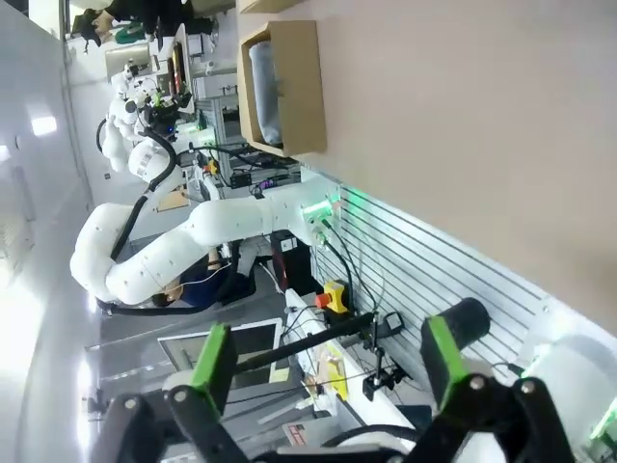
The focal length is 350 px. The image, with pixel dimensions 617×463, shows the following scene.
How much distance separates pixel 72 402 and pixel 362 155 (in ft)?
10.867

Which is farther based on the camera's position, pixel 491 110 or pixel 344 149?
pixel 344 149

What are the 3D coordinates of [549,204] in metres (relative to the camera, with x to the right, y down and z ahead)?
(0.220, -0.030, 0.265)

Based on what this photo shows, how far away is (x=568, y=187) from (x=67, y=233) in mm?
4640

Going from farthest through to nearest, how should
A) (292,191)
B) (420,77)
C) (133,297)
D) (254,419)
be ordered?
1. (254,419)
2. (292,191)
3. (133,297)
4. (420,77)

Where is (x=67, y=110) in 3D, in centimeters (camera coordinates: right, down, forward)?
(-369.7, -194.8, 415.4)

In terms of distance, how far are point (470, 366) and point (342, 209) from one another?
82.4 cm

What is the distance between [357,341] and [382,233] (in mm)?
340

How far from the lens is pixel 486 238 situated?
13.69 inches

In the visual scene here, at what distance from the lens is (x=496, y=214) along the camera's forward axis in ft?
1.069

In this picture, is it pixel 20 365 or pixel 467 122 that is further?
pixel 20 365

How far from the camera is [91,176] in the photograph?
4.900m

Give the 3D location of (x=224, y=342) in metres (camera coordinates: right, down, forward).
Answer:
(-0.030, 0.037, 0.117)

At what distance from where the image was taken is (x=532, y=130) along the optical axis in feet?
0.850

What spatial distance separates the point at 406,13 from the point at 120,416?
452 millimetres

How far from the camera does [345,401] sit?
0.943 metres

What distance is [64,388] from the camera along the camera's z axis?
7.669ft

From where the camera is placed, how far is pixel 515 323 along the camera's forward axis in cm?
47.9

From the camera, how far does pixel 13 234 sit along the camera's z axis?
218.2 cm

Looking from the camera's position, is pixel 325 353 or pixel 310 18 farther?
pixel 325 353

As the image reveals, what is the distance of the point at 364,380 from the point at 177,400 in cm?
81.0

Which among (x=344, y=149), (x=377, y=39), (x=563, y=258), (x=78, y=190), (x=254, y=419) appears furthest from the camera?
(x=78, y=190)

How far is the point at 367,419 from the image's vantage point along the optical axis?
2.783 ft
